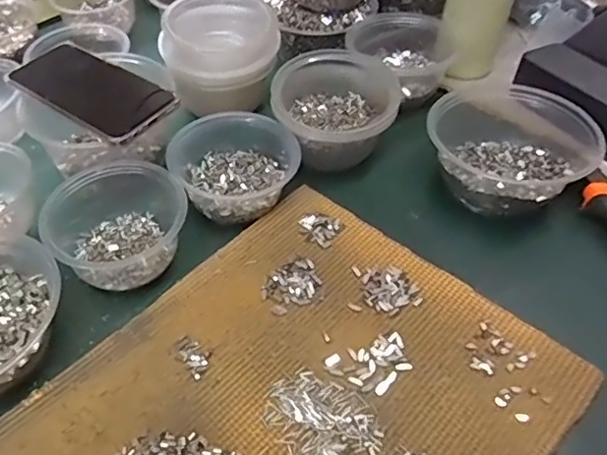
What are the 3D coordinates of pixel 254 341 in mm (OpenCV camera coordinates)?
(-38, 84, 417)

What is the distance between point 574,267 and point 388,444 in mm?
270

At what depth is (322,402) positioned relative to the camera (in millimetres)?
387

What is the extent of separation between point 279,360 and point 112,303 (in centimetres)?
14.4

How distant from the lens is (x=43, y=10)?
2.175ft

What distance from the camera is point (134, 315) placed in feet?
1.408

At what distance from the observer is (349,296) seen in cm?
44.4

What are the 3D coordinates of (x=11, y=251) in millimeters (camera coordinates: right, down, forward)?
(-225, 19, 407)

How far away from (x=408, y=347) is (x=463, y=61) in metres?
0.372

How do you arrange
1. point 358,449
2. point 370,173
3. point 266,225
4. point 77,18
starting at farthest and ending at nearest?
point 77,18, point 370,173, point 266,225, point 358,449

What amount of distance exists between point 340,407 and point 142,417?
13.4cm

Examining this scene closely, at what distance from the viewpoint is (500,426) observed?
0.383m

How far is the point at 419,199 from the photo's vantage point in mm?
584

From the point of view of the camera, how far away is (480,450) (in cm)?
37.3

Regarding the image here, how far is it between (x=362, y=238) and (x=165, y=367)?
0.193 meters

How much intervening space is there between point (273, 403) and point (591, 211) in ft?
1.064

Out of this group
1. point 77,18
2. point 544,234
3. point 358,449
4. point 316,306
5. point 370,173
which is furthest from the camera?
point 77,18

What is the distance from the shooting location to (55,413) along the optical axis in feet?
1.224

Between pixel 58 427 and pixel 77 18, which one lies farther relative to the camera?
pixel 77 18

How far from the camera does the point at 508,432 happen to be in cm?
38.0

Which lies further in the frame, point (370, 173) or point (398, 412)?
point (370, 173)

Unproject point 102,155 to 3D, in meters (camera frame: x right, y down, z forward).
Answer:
(-0.185, -0.066, 0.494)

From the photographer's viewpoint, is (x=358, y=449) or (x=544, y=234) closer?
(x=358, y=449)
